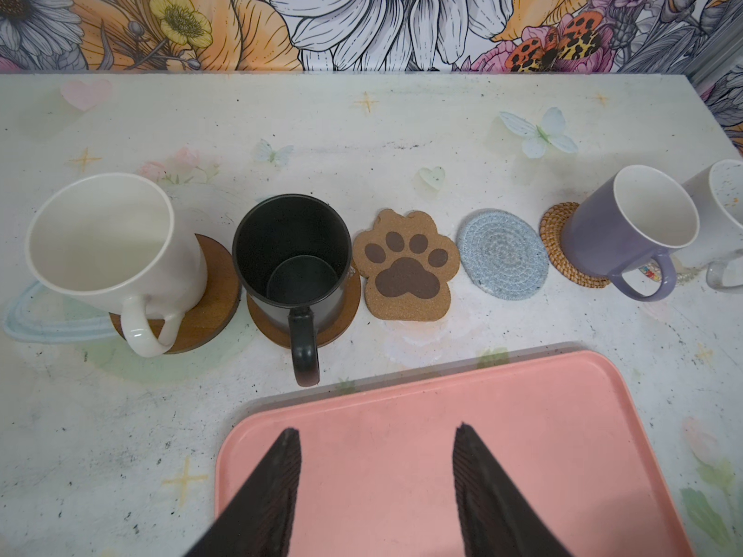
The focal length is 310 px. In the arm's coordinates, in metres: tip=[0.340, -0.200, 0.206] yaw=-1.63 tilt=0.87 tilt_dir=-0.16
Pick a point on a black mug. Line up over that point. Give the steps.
Black mug: at (291, 260)
Spot straight below the gripper: (353, 422)
Offset right in the picture ≈ -0.064 m
Offset up in the picture ≈ 0.134 m
Picture right, in the arm's axes = (cos(yaw), sin(yaw)) = (cos(-1.63), sin(-1.63)) = (-0.059, -0.998)
Picture up, in the arm's axes = (-sin(yaw), cos(yaw)) = (0.998, -0.059)
Move = offset right * picture right + offset up * picture up = -0.064 * (-0.059, -0.998) + 0.134 * (0.998, -0.059) = (0.138, 0.056) m
New position = tip + move = (0.340, -0.200) + (0.138, 0.056) = (0.478, -0.144) m
Distance to move = sqrt(0.138^2 + 0.056^2) = 0.149 m
Lined up before moving (within 0.02 m)? 0.149 >= 0.02, so no
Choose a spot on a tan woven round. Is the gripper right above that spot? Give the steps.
Tan woven round: at (555, 241)
Spot straight below the gripper: (353, 422)
Offset right in the picture ≈ 0.235 m
Offset up in the picture ≈ 0.182 m
Picture right, in the arm's axes = (cos(yaw), sin(yaw)) = (cos(-1.63), sin(-1.63)) = (-0.059, -0.998)
Picture up, in the arm's axes = (-sin(yaw), cos(yaw)) = (0.998, -0.059)
Move = offset right * picture right + offset up * picture up = 0.235 * (-0.059, -0.998) + 0.182 * (0.998, -0.059) = (0.168, -0.245) m
New position = tip + move = (0.340, -0.200) + (0.168, -0.245) = (0.508, -0.445) m
Distance to move = sqrt(0.168^2 + (-0.245)^2) = 0.297 m
Lined up (within 0.02 m)? 0.297 >= 0.02, so no
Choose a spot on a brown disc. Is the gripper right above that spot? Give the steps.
Brown disc: at (218, 299)
Spot straight below the gripper: (353, 422)
Offset right in the picture ≈ -0.127 m
Offset up in the picture ≈ 0.099 m
Picture right, in the arm's axes = (cos(yaw), sin(yaw)) = (cos(-1.63), sin(-1.63)) = (-0.059, -0.998)
Picture up, in the arm's axes = (-sin(yaw), cos(yaw)) = (0.998, -0.059)
Move = offset right * picture right + offset up * picture up = -0.127 * (-0.059, -0.998) + 0.099 * (0.998, -0.059) = (0.106, 0.121) m
New position = tip + move = (0.340, -0.200) + (0.106, 0.121) = (0.446, -0.079) m
Distance to move = sqrt(0.106^2 + 0.121^2) = 0.161 m
Lined up (within 0.02 m)? 0.161 >= 0.02, so no
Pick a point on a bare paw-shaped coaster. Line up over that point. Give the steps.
Bare paw-shaped coaster: at (405, 264)
Spot straight below the gripper: (353, 422)
Offset right in the picture ≈ 0.051 m
Offset up in the picture ≈ 0.143 m
Picture right, in the arm's axes = (cos(yaw), sin(yaw)) = (cos(-1.63), sin(-1.63)) = (-0.059, -0.998)
Picture up, in the arm's axes = (-sin(yaw), cos(yaw)) = (0.998, -0.059)
Move = offset right * picture right + offset up * picture up = 0.051 * (-0.059, -0.998) + 0.143 * (0.998, -0.059) = (0.140, -0.059) m
New position = tip + move = (0.340, -0.200) + (0.140, -0.059) = (0.480, -0.259) m
Distance to move = sqrt(0.140^2 + (-0.059)^2) = 0.152 m
Lined up before moving (within 0.02 m)? 0.152 >= 0.02, so no
